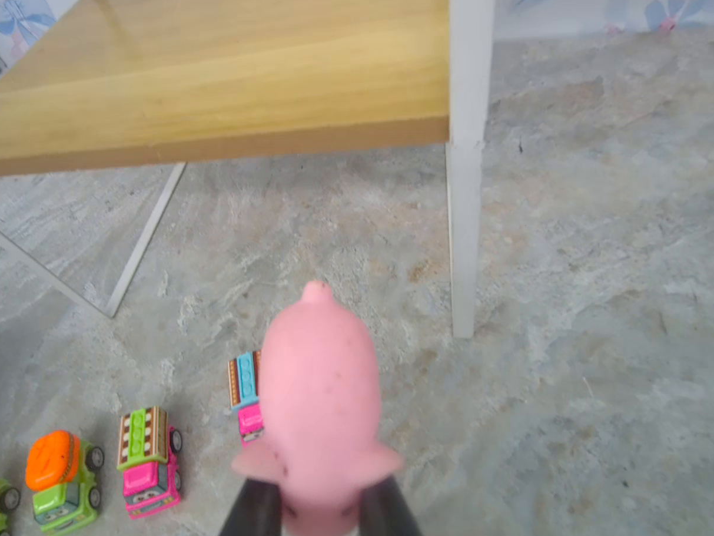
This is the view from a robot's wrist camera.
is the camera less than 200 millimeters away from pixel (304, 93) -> yes
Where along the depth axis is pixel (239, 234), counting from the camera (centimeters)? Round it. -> 35 centimeters
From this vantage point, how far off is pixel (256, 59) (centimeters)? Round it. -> 18 centimeters
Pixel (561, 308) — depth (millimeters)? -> 271 millimeters
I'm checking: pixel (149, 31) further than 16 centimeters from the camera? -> yes
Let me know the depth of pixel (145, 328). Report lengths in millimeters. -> 311 millimeters
